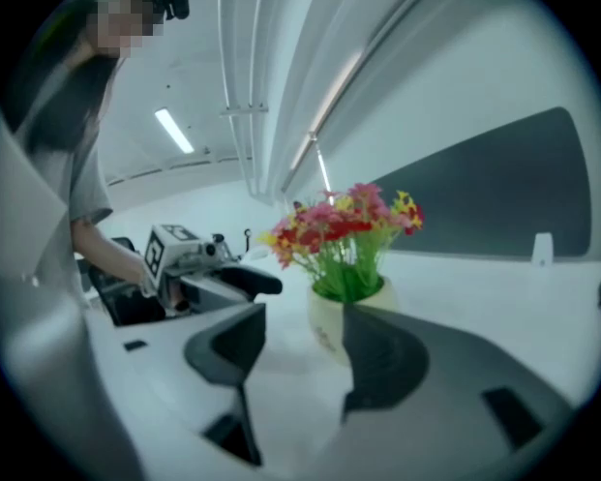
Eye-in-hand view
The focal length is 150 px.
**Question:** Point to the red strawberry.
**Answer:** Red strawberry not visible.

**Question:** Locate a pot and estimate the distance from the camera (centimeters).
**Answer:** column 328, row 315, 14 cm

